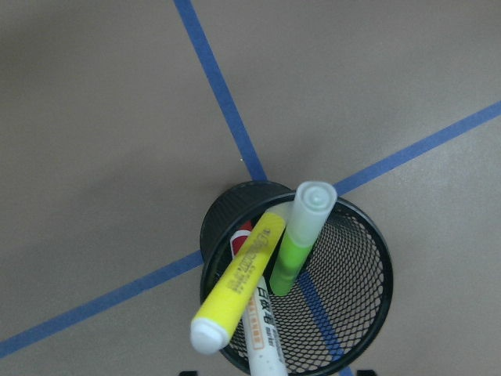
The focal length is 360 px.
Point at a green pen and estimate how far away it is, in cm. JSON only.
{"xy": [315, 199], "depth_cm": 14.4}
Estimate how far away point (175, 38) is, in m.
0.234
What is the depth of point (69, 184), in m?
0.232
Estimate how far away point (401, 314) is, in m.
0.282
